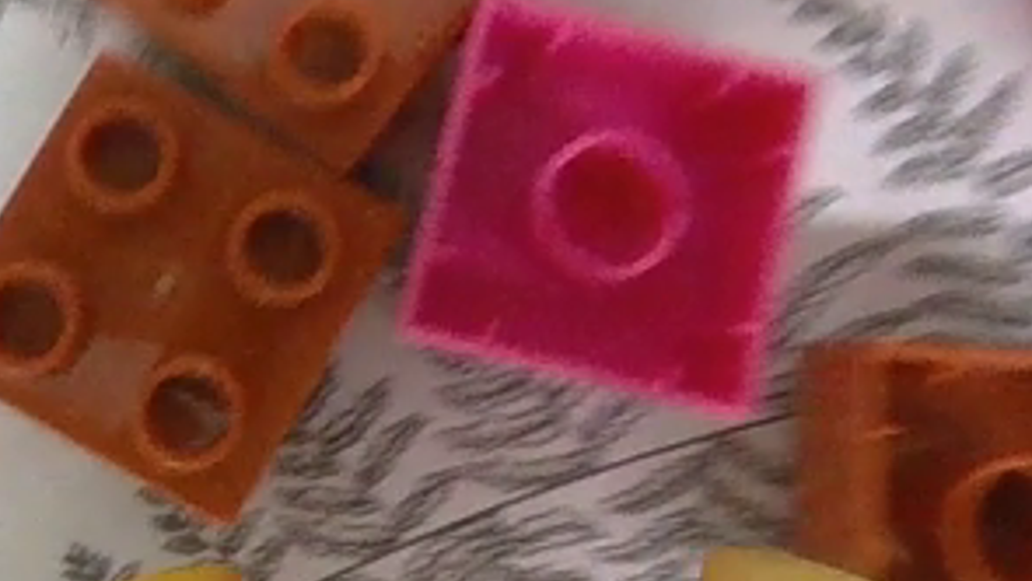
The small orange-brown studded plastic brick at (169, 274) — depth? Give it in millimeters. 119 mm
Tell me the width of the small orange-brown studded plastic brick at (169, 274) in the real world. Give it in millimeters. 31 mm
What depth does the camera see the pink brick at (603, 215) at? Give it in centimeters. 12.3 cm
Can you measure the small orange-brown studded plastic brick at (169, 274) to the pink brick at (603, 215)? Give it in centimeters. 3.9 cm
